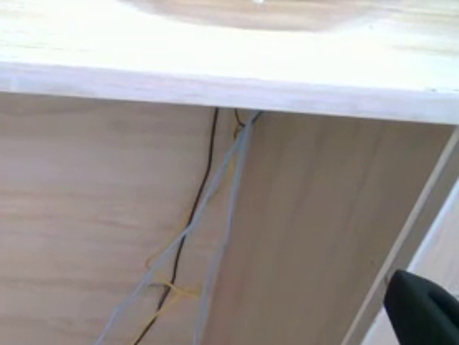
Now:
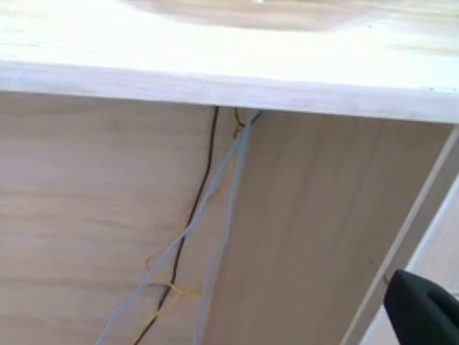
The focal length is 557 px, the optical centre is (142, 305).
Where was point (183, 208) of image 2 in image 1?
[183, 208]
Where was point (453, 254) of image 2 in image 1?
[454, 256]
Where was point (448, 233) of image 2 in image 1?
[449, 234]
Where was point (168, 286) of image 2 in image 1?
[168, 286]
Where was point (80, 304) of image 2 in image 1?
[80, 304]
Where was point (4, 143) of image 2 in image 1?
[3, 143]
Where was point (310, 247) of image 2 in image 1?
[311, 248]
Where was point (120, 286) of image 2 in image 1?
[120, 286]
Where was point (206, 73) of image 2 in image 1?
[206, 75]
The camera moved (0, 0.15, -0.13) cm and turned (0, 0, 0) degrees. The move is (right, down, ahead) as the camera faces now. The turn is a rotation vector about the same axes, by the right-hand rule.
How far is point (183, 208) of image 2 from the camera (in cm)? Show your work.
In image 1: (183, 208)
Lens distortion: small
With the camera's turn undone = (183, 208) rotated by (0, 0, 0) degrees = (183, 208)
Parallax in x = 183 − 183 = 0 px, too small to triangulate
Estimated depth ≈ 96.3 cm
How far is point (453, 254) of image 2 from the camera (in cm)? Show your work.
In image 1: (454, 256)
Lens distortion: small
With the camera's turn undone = (454, 256) rotated by (0, 0, 0) degrees = (454, 256)
Parallax in y = 256 − 254 = 2 px, too small to triangulate
Estimated depth ≈ 36.1 cm
